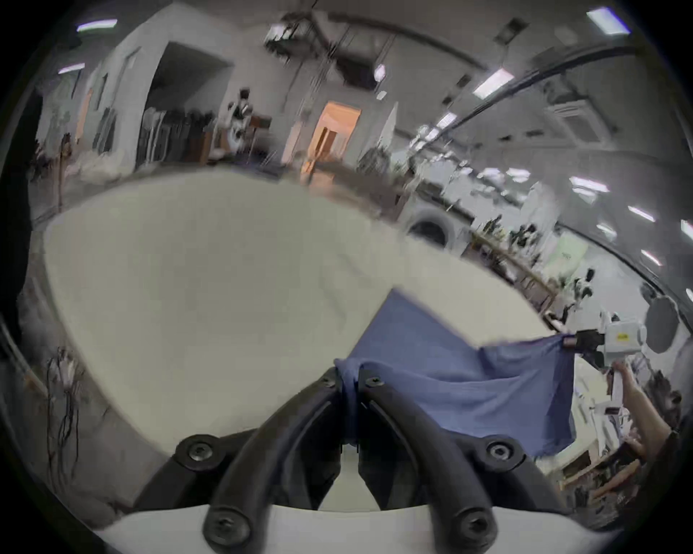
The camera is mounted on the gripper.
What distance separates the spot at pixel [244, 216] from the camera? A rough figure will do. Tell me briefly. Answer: I'd say 0.5 metres.
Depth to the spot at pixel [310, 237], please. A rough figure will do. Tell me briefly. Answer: Close to 0.5 metres.
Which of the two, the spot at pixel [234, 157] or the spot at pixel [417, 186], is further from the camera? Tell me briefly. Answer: The spot at pixel [234, 157] is deeper.
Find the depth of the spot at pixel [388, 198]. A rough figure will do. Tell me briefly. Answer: Roughly 1.6 metres.
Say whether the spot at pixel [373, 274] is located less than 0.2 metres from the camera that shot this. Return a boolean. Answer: False
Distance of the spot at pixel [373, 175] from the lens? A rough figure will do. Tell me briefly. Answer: Somewhere near 1.6 metres.
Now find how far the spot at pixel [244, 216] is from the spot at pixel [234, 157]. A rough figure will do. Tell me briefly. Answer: ~3.4 metres
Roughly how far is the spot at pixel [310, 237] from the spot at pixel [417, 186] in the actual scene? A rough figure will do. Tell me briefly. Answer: Around 1.3 metres, point to point.
